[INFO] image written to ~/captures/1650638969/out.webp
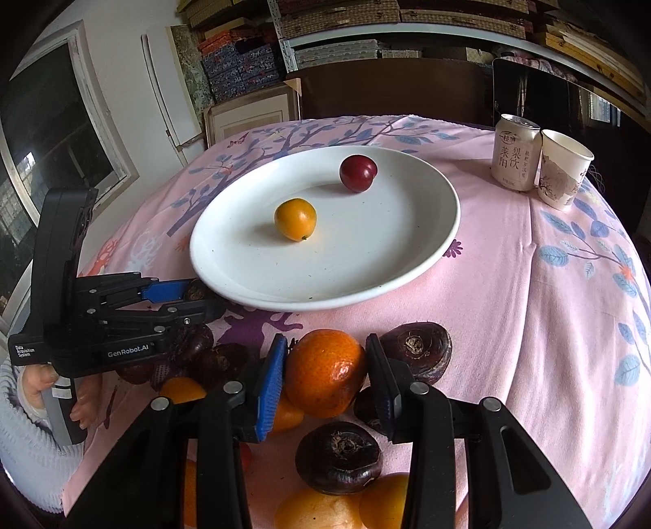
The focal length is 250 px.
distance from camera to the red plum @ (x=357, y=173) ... 9.5 inches
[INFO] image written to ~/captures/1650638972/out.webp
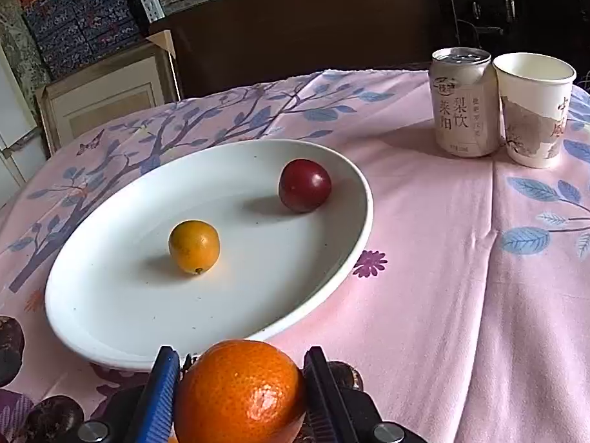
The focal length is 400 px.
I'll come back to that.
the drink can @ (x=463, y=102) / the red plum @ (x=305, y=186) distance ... 6.1 inches
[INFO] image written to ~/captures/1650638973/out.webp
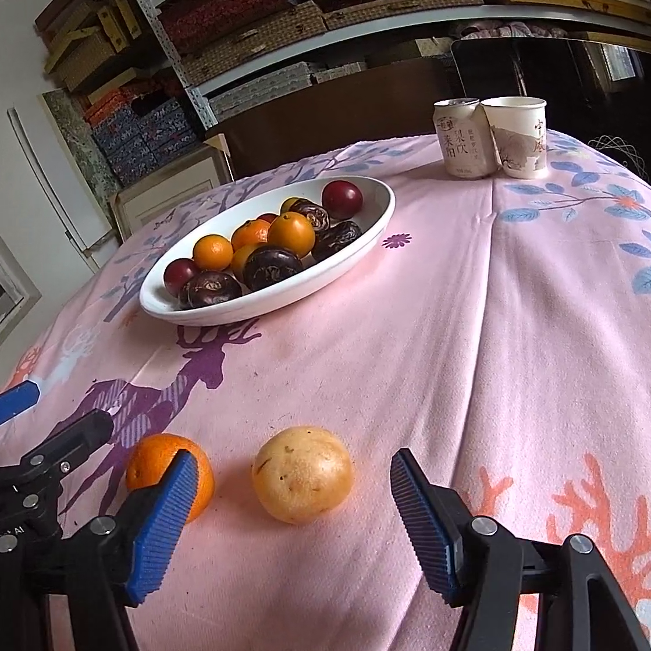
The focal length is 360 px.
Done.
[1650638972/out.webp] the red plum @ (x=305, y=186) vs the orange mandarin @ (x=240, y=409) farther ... the red plum
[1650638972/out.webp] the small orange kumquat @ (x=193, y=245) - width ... 1.5 inches
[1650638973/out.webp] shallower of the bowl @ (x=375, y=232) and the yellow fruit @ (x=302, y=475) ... the yellow fruit
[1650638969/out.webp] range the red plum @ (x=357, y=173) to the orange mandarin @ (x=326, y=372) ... 8.1 inches
